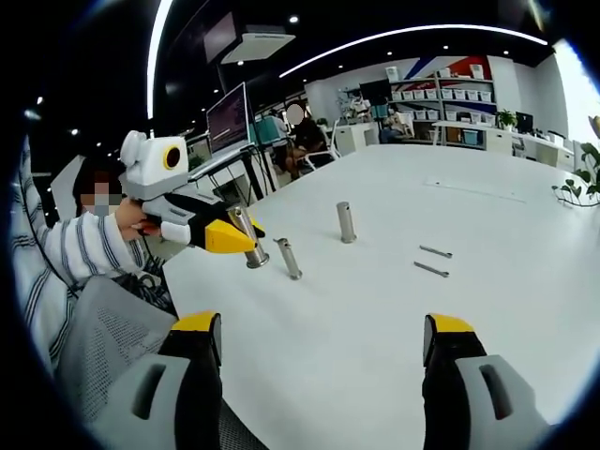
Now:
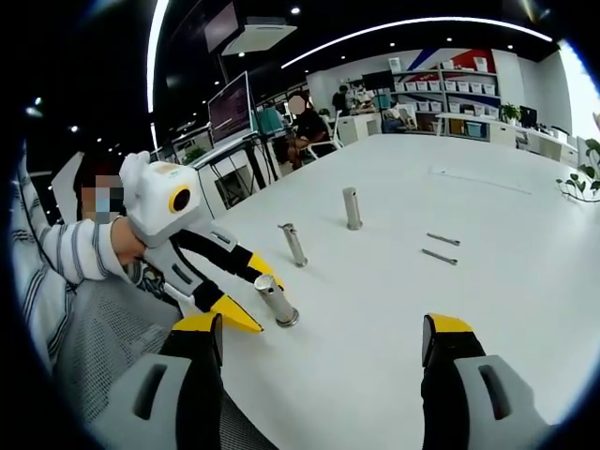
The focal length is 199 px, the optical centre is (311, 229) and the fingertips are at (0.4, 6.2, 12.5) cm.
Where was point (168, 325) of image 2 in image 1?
[165, 332]
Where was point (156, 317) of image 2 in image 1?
[153, 323]
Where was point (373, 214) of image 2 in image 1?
[367, 226]
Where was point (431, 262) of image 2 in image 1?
[423, 275]
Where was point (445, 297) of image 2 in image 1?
[438, 306]
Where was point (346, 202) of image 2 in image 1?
[340, 216]
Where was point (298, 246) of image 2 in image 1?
[293, 259]
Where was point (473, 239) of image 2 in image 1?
[466, 250]
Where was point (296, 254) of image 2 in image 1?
[291, 267]
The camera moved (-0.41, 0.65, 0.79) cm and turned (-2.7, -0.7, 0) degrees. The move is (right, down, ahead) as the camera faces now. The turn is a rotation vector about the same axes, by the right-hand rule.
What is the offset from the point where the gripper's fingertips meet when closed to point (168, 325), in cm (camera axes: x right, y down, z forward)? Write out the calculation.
Same point in image 1: (165, 332)
Lens distortion: too large to triangulate
Depth ~ 20.7 cm
Right of the camera ~ -20.8 cm
Down from the camera ~ 14.0 cm
From the fingertips = (right, down, depth) - fingertips = (-20.8, 14.0, 20.7) - (0.4, 6.2, 12.5) = (-21.2, 7.8, 8.2) cm
Would the fingertips close on that exact spot? no
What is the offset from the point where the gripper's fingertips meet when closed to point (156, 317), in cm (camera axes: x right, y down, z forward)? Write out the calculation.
Same point in image 1: (153, 323)
Lens distortion: too large to triangulate
Depth ~ 19.9 cm
Right of the camera ~ -22.4 cm
Down from the camera ~ 12.6 cm
From the fingertips = (right, down, depth) - fingertips = (-22.4, 12.6, 19.9) - (0.4, 6.2, 12.5) = (-22.8, 6.4, 7.4) cm
Would the fingertips close on that exact spot? no
